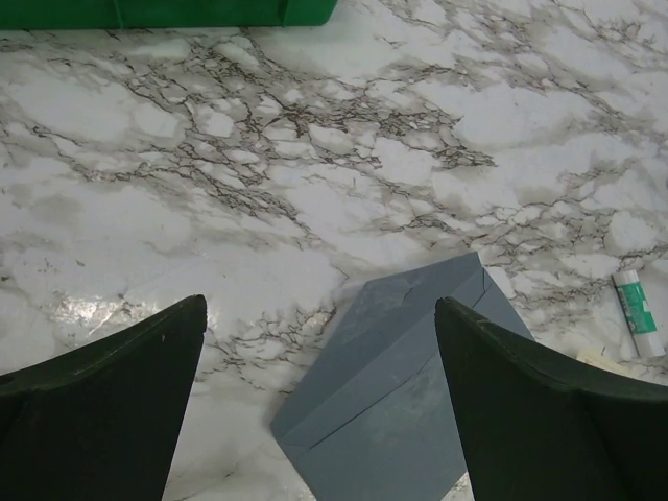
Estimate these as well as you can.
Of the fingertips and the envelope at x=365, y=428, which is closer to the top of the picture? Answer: the fingertips
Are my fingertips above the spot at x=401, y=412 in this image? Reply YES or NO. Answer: YES
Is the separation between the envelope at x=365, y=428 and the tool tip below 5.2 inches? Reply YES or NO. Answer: NO
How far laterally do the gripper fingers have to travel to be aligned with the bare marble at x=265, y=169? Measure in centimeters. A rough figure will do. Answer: left by 5
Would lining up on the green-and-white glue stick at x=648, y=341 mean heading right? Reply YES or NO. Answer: YES
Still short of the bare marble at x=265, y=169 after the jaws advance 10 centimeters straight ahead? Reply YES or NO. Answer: YES
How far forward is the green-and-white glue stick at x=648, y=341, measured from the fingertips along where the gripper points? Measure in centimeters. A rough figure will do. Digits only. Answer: 10
